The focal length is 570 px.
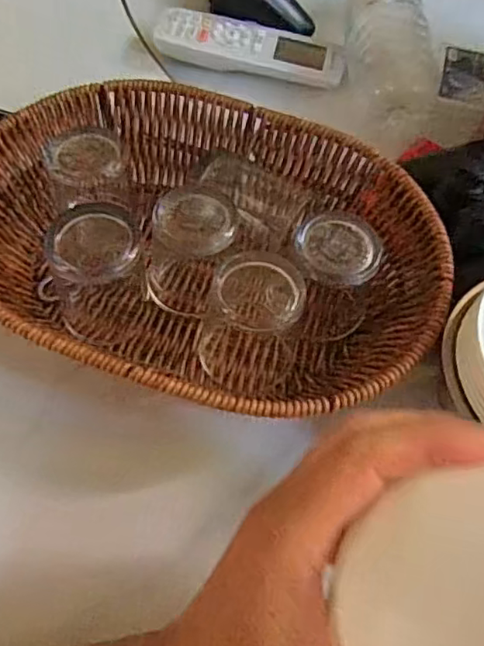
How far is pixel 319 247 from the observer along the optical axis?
29.9 centimetres

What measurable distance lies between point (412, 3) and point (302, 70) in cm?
9.6

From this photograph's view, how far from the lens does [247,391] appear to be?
1.055 ft

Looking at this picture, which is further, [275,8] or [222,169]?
[275,8]

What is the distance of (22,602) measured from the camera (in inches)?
10.97

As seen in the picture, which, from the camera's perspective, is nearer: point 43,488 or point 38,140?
point 43,488

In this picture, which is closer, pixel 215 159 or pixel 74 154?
pixel 74 154

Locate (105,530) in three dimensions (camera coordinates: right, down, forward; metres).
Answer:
(-0.073, 0.111, 0.297)

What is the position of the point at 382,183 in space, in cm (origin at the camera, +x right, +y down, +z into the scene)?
(8.5, -8.4, 35.1)

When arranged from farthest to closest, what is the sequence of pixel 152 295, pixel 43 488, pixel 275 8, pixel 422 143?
1. pixel 275 8
2. pixel 422 143
3. pixel 152 295
4. pixel 43 488

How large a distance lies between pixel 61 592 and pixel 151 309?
16.4 cm

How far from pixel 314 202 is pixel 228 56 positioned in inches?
7.23

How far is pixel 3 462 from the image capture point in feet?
1.02

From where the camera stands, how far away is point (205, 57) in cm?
47.8

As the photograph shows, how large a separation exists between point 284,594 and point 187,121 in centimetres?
30.5

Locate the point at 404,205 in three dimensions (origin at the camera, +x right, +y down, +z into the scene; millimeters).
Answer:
(95, -69, 341)

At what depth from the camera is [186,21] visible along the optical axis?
0.49m

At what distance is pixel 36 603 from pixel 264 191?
280 mm

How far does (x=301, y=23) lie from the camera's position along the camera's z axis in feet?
1.68

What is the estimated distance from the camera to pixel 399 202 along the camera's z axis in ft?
1.12

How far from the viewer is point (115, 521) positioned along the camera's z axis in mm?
298

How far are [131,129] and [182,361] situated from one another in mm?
164

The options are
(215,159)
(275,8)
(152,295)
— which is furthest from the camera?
(275,8)
